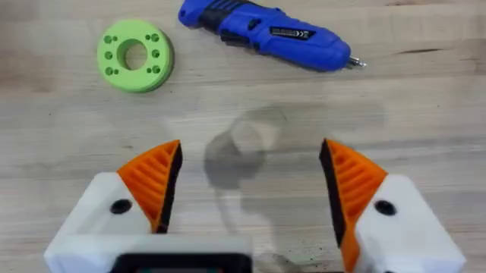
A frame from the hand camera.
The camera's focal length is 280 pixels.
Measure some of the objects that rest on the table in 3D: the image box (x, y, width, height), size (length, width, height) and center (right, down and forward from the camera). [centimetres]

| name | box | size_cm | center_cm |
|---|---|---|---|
| green plastic ring | [97, 20, 77, 73] | [8.9, 8.6, 2.2] | [-13.1, -9.8, 34.6] |

